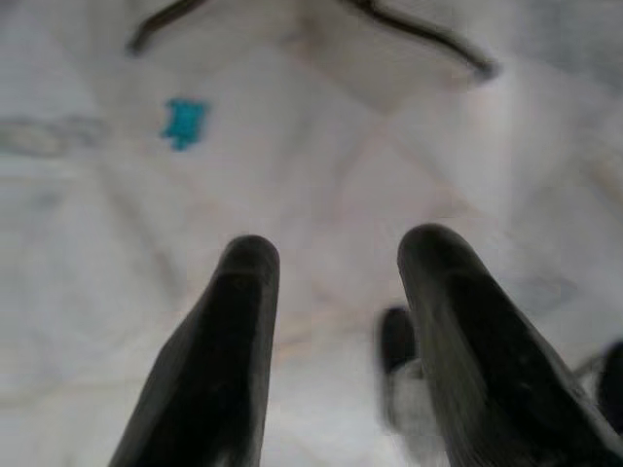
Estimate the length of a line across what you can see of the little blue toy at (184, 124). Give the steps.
Real size ≈ 9.2 cm
Edges: (180, 150), (188, 100)
Apparent size = √((188 - 180)² + (150 - 100)²) = 51 px
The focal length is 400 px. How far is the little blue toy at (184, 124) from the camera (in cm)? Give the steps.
Depth = focal length × real size / apparent size = 400 × 9.2 / 51 = 72.2 cm
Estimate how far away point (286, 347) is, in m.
0.624
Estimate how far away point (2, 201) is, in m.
0.755
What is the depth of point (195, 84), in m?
0.726
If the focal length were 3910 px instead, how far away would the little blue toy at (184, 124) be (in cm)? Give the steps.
Depth = focal length × real size / apparent size = 3910 × 9.2 / 51 = 705.3 cm
